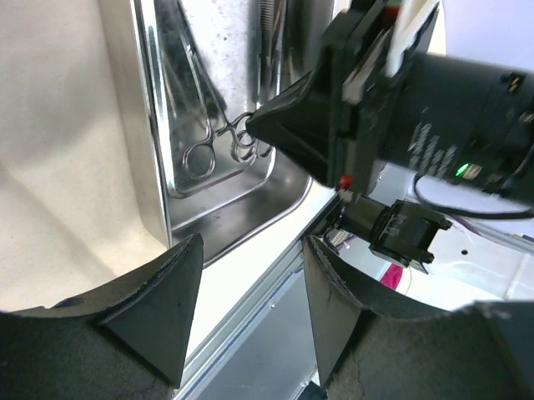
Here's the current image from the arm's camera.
The distance between the camera and the small green light located at (461, 169) comes out to 0.15 meters.
In the left-right direction, the small green light located at (461, 169) is displaced from the claw by 0.09 meters right.
